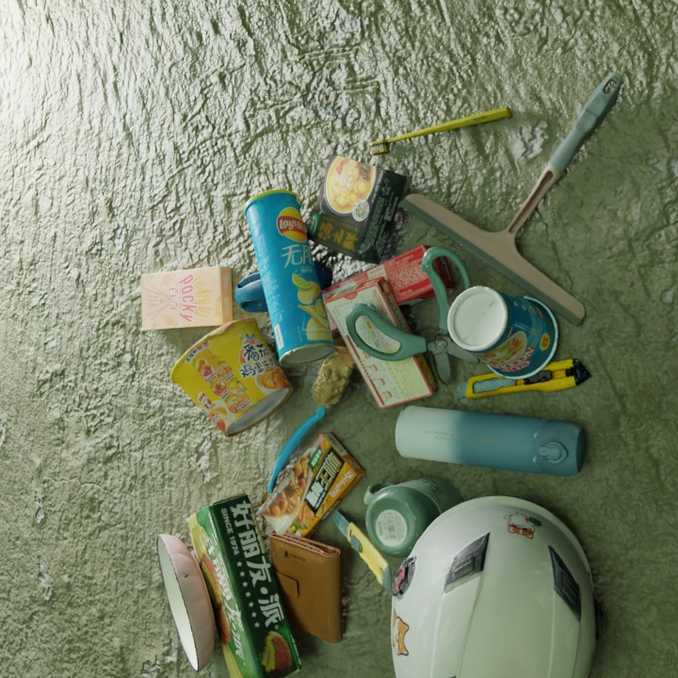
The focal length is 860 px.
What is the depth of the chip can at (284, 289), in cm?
105.5
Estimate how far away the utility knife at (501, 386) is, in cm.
99.5
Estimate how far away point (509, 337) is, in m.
0.90
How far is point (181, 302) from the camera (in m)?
1.24
